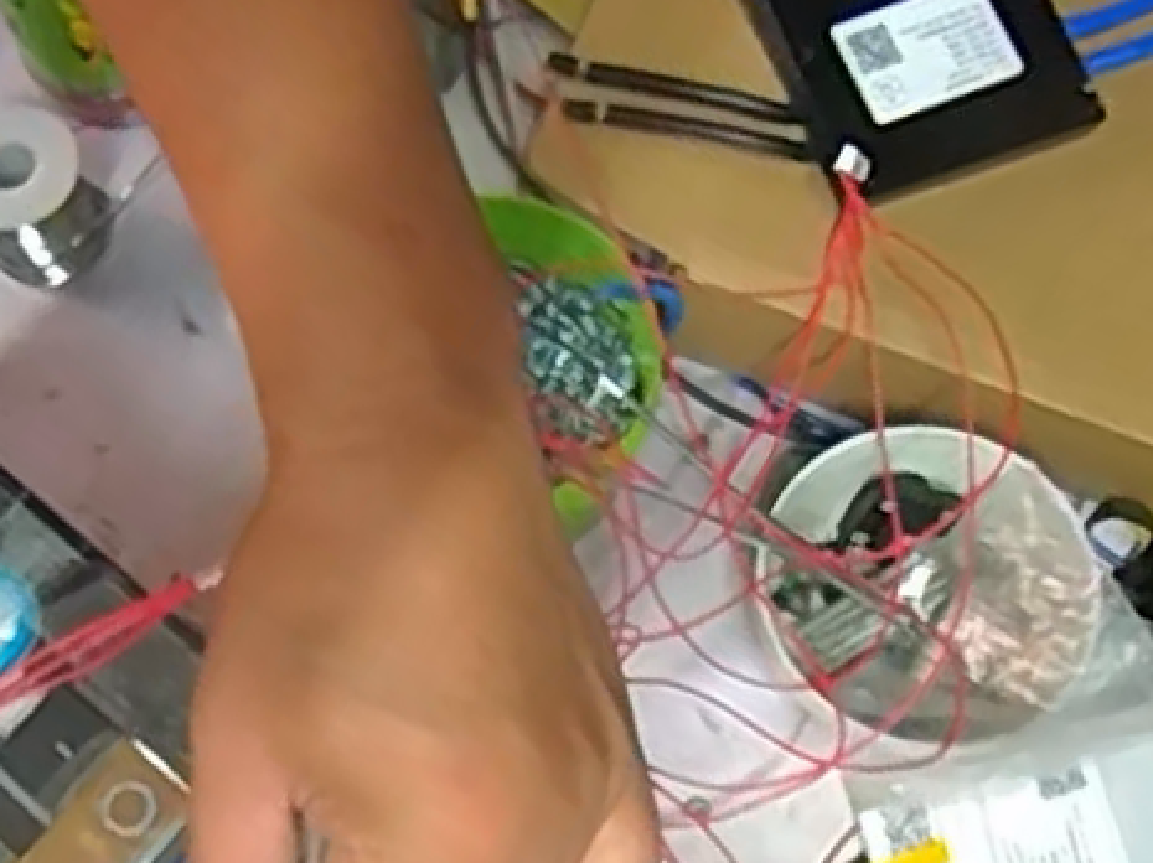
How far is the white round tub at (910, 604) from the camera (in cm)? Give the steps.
Edges: (759, 584), (1105, 584)
Actual span ≈ 12.3 cm
Span in the image = 1105 − 759 = 346 px
Focal length ≈ 1530 px
Depth = focal length × actual span ÷ span in the image = 1530 × 12.3 ÷ 346 = 54.4 cm
